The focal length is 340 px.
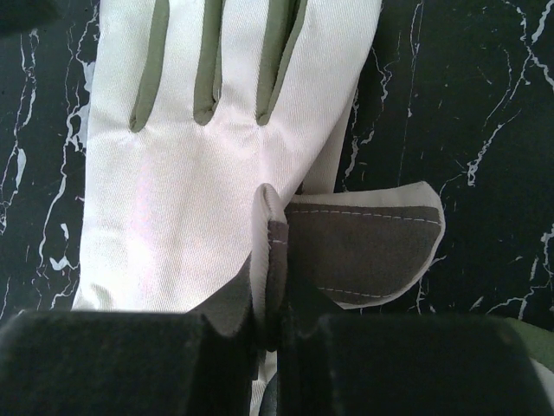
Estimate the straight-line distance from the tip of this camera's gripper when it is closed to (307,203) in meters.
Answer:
0.03

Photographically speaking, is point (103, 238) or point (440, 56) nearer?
point (440, 56)

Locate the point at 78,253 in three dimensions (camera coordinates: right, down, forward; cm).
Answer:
(-12.1, 2.5, 20.5)

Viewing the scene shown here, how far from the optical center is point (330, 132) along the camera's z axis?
5.30 inches

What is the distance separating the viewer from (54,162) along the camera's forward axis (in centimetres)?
21.9

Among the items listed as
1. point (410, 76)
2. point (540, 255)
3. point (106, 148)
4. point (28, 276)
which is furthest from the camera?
point (28, 276)

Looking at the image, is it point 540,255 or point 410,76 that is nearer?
point 540,255

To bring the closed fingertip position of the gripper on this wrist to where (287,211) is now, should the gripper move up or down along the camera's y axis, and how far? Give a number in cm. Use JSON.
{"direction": "up", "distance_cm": 2.0}

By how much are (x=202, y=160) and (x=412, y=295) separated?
0.11m

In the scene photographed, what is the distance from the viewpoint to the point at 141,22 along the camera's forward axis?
16.6 cm

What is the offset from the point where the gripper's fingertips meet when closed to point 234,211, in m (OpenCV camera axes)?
(-0.017, -0.020, 0.002)

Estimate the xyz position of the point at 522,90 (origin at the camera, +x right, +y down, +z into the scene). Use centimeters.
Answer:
(9.8, -4.8, 13.4)

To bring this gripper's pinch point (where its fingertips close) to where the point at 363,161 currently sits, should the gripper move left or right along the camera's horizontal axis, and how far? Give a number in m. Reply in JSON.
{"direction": "right", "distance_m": 0.041}

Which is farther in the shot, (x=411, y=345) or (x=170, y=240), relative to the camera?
(x=170, y=240)

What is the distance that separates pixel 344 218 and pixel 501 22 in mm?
105

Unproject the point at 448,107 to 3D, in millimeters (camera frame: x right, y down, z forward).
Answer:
(72, -44, 142)

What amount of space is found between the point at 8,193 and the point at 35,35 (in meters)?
0.11

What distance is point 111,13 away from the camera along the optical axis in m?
0.17

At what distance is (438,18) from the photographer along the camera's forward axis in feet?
0.48

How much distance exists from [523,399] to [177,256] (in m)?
0.14

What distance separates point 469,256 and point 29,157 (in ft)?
0.88

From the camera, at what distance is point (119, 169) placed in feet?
0.56

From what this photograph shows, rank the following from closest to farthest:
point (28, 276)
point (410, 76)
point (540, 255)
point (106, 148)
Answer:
1. point (540, 255)
2. point (410, 76)
3. point (106, 148)
4. point (28, 276)

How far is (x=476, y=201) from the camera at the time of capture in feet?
0.45

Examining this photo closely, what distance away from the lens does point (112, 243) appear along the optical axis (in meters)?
0.17

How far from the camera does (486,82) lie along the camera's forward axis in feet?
0.45
